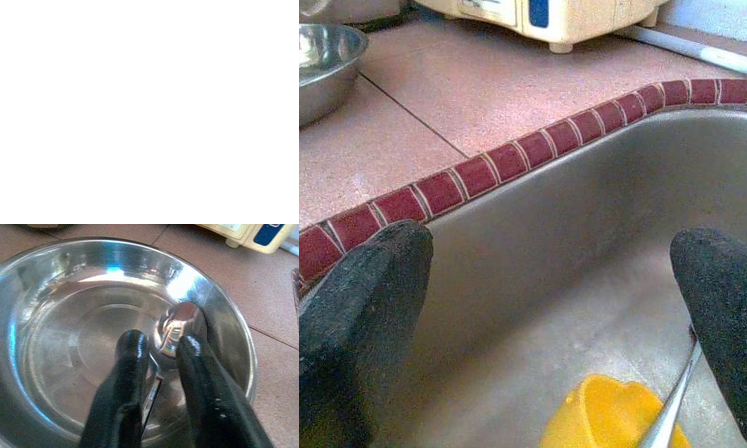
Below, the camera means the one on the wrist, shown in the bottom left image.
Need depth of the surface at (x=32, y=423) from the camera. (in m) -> 0.100 metres.
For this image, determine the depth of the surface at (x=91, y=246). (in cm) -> 14.7 centimetres.
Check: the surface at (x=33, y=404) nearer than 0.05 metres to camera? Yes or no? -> No.
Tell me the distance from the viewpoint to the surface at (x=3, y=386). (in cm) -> 10.7 centimetres.
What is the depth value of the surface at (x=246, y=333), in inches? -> 5.2 inches.
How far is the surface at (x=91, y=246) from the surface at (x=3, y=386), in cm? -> 11.4 centimetres.
